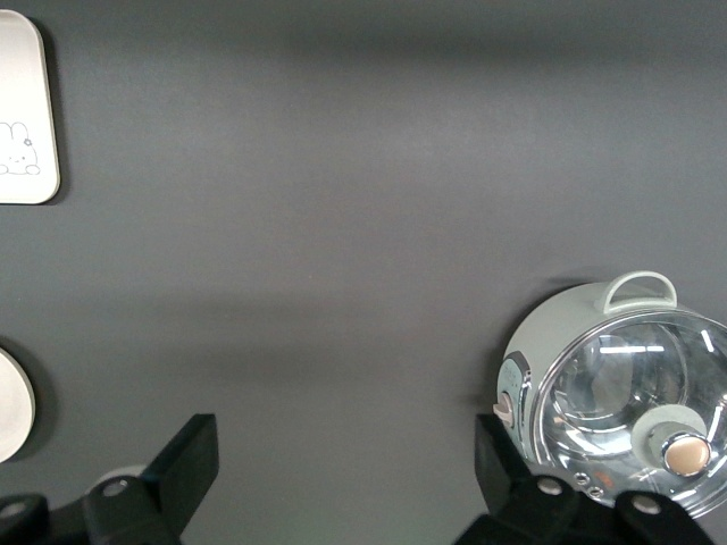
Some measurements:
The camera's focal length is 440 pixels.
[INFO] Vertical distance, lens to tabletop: 21.3 in
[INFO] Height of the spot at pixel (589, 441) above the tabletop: 2.8 in
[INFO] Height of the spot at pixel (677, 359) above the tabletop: 2.6 in
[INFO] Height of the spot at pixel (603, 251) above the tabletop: 0.0 in
